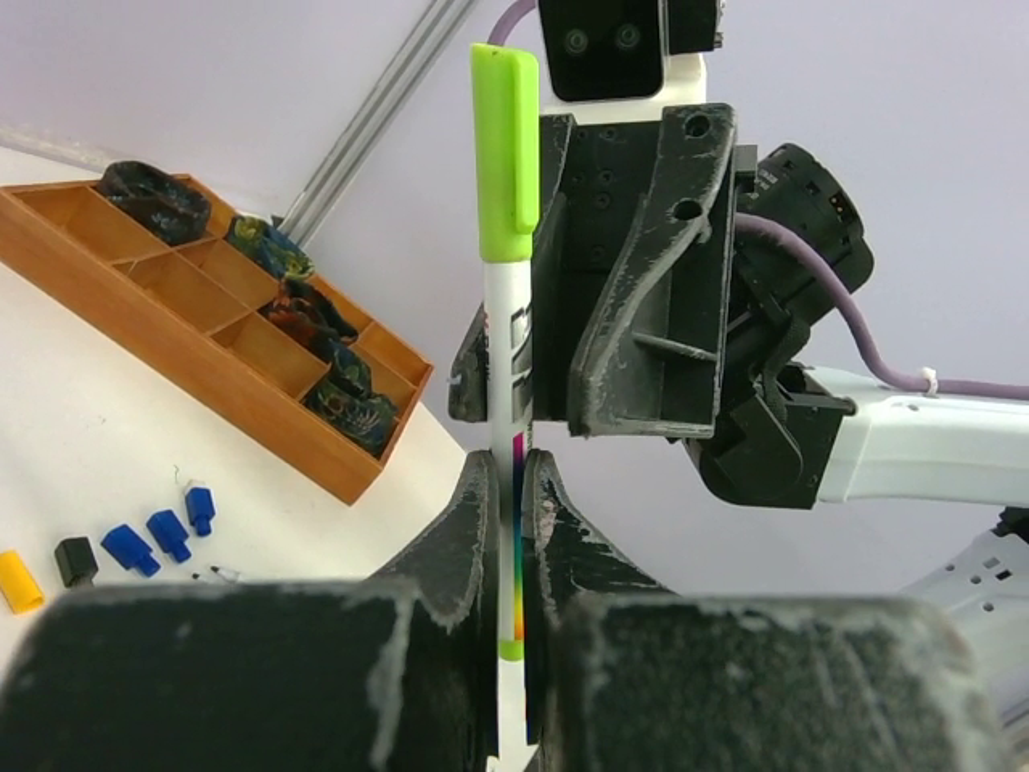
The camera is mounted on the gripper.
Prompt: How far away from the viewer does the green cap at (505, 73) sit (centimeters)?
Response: Approximately 12 cm.

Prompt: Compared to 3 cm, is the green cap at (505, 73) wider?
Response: Nope.

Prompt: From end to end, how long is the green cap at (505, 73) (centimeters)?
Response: About 4 cm, I think.

